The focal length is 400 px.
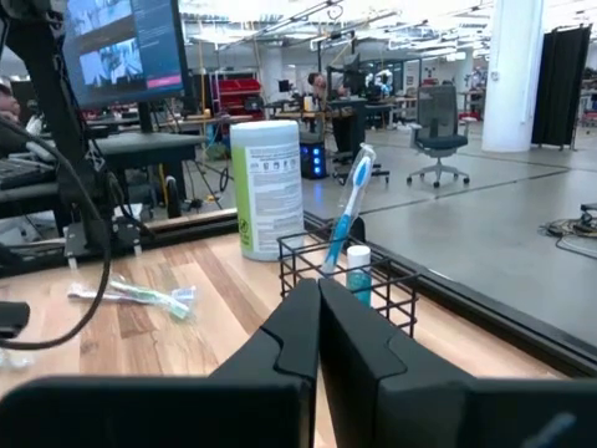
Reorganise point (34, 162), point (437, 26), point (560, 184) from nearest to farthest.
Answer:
point (34, 162) < point (560, 184) < point (437, 26)

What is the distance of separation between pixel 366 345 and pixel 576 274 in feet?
9.283

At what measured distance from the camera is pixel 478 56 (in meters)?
5.535

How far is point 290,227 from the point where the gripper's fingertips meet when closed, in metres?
0.526

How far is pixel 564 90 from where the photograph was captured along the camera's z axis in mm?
5171

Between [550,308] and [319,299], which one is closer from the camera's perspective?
[319,299]

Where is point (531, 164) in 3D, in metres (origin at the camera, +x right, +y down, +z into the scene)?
(2.857, -0.726, 5.051)

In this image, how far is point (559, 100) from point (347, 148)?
111.54 inches

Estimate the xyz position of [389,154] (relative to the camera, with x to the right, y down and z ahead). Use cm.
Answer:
(129.2, -98.4, 580.0)

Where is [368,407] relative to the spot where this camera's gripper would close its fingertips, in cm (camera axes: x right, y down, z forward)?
(0.6, 1.0, -4.7)

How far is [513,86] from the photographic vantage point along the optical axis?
5.049 meters

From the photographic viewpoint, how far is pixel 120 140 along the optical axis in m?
1.270

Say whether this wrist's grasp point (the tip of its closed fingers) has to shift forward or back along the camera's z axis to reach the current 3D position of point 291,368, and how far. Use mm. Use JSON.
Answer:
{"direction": "back", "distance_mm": 50}

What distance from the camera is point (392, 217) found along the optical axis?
11.573ft

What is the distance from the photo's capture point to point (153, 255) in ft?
2.251

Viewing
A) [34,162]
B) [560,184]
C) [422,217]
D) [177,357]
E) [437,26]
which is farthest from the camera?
[437,26]

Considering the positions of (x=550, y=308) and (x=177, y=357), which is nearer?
(x=177, y=357)

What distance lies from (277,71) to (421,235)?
11.201 feet

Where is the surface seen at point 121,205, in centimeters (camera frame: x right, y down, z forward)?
(-31.4, -3.2, 69.4)

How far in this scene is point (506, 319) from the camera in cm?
42.8

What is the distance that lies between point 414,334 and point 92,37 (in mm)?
1251

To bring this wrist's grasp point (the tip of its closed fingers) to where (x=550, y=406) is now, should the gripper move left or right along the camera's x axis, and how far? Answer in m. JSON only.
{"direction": "right", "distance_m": 0.016}

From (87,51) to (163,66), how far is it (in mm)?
398

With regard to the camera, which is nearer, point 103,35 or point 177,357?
point 177,357

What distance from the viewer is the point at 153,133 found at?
143.2cm

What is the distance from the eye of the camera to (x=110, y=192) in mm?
662

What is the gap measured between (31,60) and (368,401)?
0.644 meters
